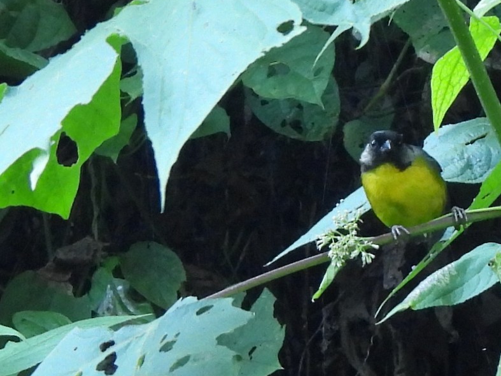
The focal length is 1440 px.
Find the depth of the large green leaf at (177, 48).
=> 26.7 inches
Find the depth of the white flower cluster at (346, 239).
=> 37.1 inches
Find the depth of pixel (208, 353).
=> 34.0 inches
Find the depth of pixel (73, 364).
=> 36.8 inches
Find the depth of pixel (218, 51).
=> 26.2 inches
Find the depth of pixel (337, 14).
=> 29.4 inches
